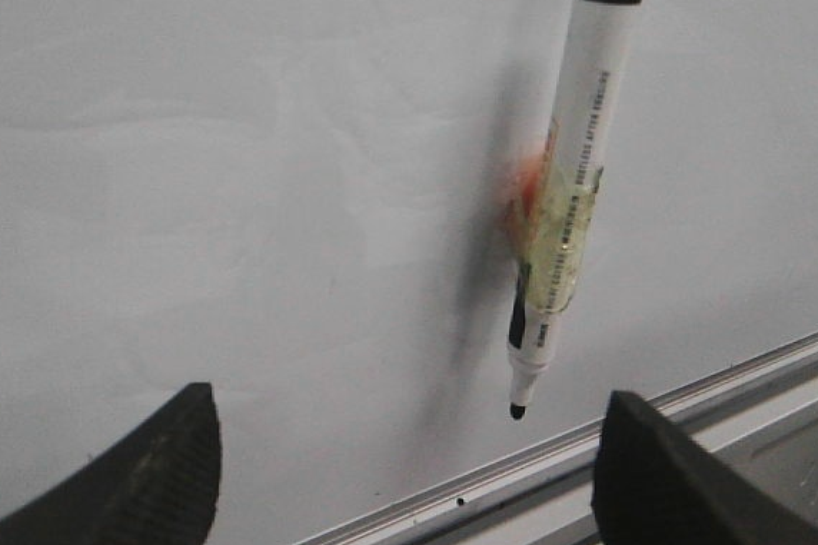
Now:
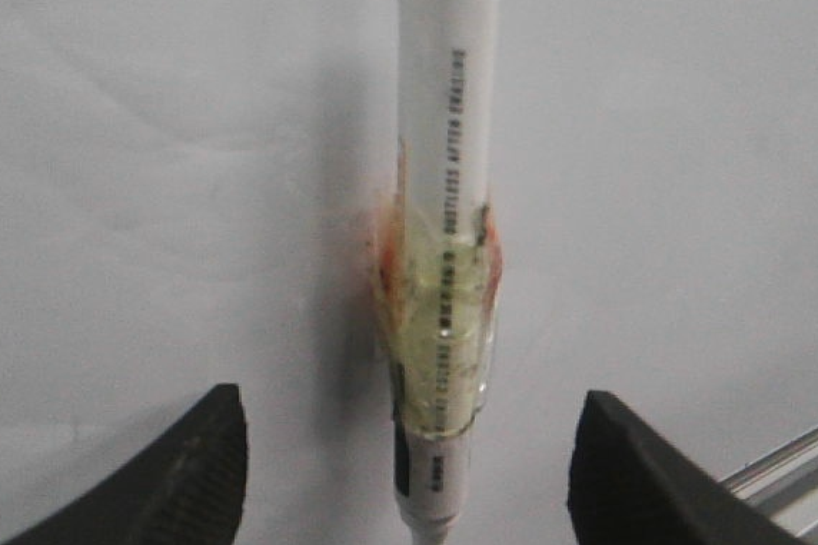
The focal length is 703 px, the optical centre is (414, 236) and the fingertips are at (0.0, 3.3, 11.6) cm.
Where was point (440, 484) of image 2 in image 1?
[542, 342]
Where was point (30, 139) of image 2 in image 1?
[345, 109]
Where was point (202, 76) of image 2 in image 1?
[439, 72]
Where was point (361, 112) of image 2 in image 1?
[521, 95]
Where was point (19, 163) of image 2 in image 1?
[337, 124]
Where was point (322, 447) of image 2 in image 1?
[457, 313]
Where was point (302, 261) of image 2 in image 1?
[469, 190]
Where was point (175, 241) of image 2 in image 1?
[404, 173]
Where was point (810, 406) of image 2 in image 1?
[788, 325]
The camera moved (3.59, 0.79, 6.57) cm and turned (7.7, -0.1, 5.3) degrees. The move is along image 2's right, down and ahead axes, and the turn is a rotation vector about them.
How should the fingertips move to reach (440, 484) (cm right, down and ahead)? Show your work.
Same point in image 1: (542, 342)
Lens distortion: small
Corrected for the turn = (542, 342) rotated by (-7.7, 0.1, -5.3) degrees = (561, 428)
Shift in x = 561 − 440 = 121 px
Pixels from centre = 561 − 414 = 147 px
Depth = (focal length × move right − pixels from centre × move ahead) / shift = (703 × 3.59 − 147 × 6.57) / 121 = (2523.77 − 965.79) / 121 = 1557.98 / 121 = 12.9 cm
Right of the camera = (x − centre x) × depth / focal length = (440 − 414) × 12.9 / 703 = 0.5 cm
Down from the camera = (y − centre y) × depth / focal length = (484 − 236) × 12.9 / 703 = 4.6 cm
Offset = (right, down, depth) − fingertips = (0.5, 4.6, 12.9) − (0.0, 3.3, 11.6) = (0.5, 1.3, 1.3) cm
Would closing now pinch that exact spot? maybe
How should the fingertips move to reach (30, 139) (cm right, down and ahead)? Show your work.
Same point in image 1: (345, 109)
Lens distortion: small
Corrected for the turn = (345, 109) rotated by (-7.7, 0.1, -5.3) degrees = (340, 211)
Shift in x = 340 − 30 = 310 px
Pixels from centre = 340 − 414 = -74 px
Depth = (focal length × move right − pixels from centre × move ahead) / shift = (703 × 3.59 − (-74) × 6.57) / 310 = (2523.77 − (-486.18)) / 310 = 3009.95 / 310 = 9.7 cm
Right of the camera = (x − centre x) × depth / focal length = (30 − 414) × 9.7 / 703 = -5.3 cm
Down from the camera = (y − centre y) × depth / focal length = (139 − 236) × 9.7 / 703 = -1.3 cm
Offset = (right, down, depth) − fingertips = (-5.3, -1.3, 9.7) − (0.0, 3.3, 11.6) = (-5.3, -4.6, -1.9) cm
Would closing now pinch that exact spot? no
